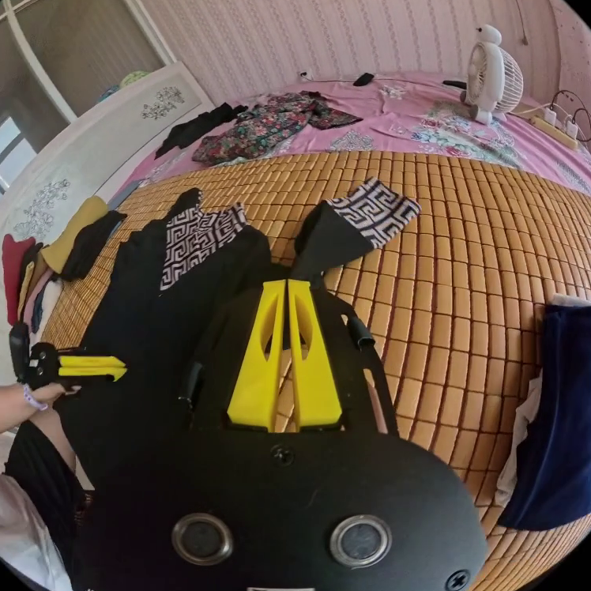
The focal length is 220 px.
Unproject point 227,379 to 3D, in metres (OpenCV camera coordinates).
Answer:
(-0.022, 0.028, 0.068)

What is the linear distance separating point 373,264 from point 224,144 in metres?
0.552

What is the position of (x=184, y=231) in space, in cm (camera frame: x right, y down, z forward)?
(-22.5, -12.7, 40.1)

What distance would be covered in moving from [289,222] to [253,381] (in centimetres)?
31.7

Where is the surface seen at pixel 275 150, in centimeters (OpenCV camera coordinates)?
(-5.0, -37.7, 50.0)

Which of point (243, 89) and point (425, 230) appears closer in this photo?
point (425, 230)

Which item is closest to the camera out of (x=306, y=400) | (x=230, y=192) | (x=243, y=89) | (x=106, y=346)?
(x=306, y=400)

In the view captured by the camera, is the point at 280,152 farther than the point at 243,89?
No

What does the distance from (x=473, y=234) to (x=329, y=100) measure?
73.0 cm

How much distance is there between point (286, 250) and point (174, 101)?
157.6 cm

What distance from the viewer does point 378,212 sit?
1.001 ft

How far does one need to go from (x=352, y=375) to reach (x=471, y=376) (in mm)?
202

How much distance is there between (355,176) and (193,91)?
163.6 cm

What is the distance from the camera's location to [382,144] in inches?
15.66

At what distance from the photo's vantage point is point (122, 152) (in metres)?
0.831

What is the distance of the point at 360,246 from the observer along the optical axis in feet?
0.910

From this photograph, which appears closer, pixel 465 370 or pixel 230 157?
pixel 465 370

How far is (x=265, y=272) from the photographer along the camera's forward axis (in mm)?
298

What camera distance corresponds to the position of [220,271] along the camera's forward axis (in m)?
0.332

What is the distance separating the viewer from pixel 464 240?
247 millimetres

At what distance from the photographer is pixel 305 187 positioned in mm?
385

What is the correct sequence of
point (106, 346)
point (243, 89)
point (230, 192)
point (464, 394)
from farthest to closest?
point (243, 89) > point (230, 192) > point (106, 346) > point (464, 394)

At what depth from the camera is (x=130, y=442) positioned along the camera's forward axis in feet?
0.743
